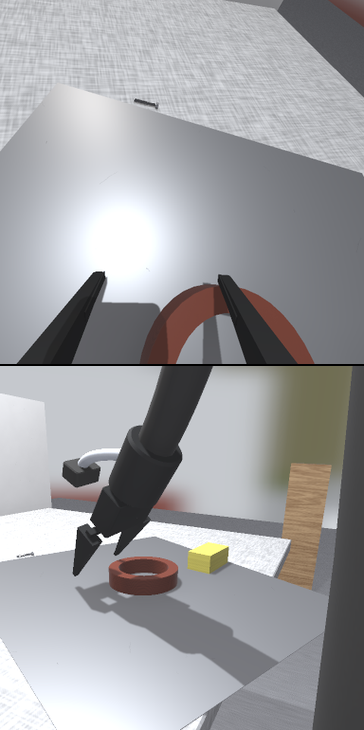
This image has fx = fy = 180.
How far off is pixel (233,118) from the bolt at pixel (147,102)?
11.4cm

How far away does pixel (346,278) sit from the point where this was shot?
18.3cm

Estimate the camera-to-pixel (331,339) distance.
15.3cm

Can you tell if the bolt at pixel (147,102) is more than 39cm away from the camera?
no

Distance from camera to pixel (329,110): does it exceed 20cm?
yes

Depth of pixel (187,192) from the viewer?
17.5cm

